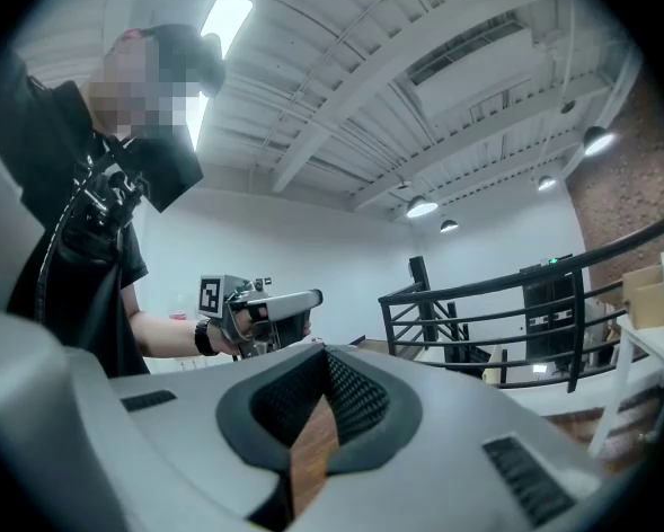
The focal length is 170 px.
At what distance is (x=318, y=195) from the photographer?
117.91 inches

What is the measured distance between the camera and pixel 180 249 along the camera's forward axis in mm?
1512

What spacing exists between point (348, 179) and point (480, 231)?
4567 millimetres

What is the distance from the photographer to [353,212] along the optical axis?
3568mm

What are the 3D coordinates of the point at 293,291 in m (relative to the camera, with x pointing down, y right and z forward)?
(0.362, -0.541, 2.359)

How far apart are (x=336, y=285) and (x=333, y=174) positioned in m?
1.936

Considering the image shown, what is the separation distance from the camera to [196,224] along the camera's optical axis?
1.655 m

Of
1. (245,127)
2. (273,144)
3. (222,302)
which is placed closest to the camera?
(222,302)

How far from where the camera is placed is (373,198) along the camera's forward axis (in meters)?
3.253

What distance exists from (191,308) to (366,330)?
2866 millimetres

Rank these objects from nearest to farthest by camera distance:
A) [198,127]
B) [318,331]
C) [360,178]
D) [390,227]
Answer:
[198,127] < [318,331] < [360,178] < [390,227]

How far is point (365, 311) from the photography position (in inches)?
126.94

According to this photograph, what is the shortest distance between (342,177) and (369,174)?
0.528m

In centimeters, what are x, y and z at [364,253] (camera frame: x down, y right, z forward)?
(-27.0, 68.5, 352.5)

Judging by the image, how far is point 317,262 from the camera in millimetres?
2715

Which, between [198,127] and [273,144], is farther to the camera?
[273,144]

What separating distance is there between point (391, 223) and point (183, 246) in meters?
4.678

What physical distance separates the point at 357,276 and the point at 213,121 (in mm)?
3204

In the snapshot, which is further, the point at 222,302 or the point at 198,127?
the point at 198,127

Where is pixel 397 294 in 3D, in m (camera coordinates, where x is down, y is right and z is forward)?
(0.241, 0.547, 1.375)

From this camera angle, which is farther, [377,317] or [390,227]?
[390,227]

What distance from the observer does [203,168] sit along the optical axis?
171.6cm

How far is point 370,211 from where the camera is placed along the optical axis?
4.022 metres
